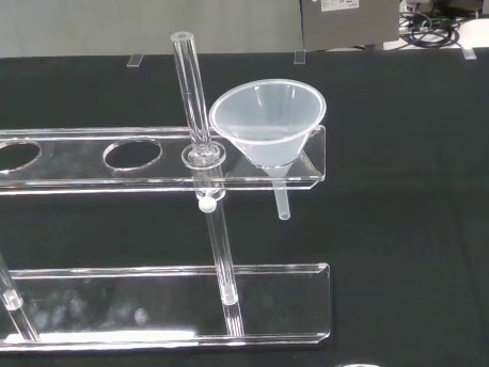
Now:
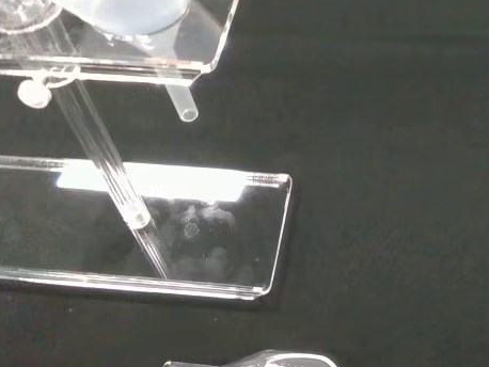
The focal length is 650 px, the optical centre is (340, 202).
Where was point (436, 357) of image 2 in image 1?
[445, 365]
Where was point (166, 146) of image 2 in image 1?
[235, 254]
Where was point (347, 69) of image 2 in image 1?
[350, 197]
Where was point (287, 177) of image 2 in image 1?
[326, 265]
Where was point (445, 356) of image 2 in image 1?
[451, 364]
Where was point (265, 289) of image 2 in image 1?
[326, 334]
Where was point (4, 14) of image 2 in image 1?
[193, 158]
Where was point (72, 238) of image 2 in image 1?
[183, 316]
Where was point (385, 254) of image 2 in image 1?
[400, 308]
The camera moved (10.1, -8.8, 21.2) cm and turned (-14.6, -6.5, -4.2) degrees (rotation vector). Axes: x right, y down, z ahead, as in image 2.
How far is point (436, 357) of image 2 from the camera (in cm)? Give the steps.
Same point in image 1: (445, 365)
Lens distortion: small
Corrected for the turn = (445, 365) rotated by (14.6, 6.5, 4.2) degrees = (512, 208)
Parallax in y = 208 - 357 = -149 px
Pixels from centre = 208 - 202 = 6 px
Depth = (focal length × move down - pixels from centre × move ahead) / parallax = (650 × (-8.8) - 6 × 21.2) / (-149) = (-5720 - 127.2) / (-149) = -5847.2 / (-149) = 39.2 cm
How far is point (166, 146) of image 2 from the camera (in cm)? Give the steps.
Same point in image 1: (235, 254)
Lens distortion: small
Corrected for the turn = (235, 254) rotated by (14.6, 6.5, 4.2) degrees = (312, 82)
Parallax in x = 312 - 166 = 146 px
Pixels from centre = 312 - 340 = -28 px
Depth = (focal length × move right - pixels from centre × move ahead) / parallax = (650 × 10.1 - (-28) × 21.2) / 146 = (6565 - (-593.6)) / 146 = 7158.6 / 146 = 49.0 cm
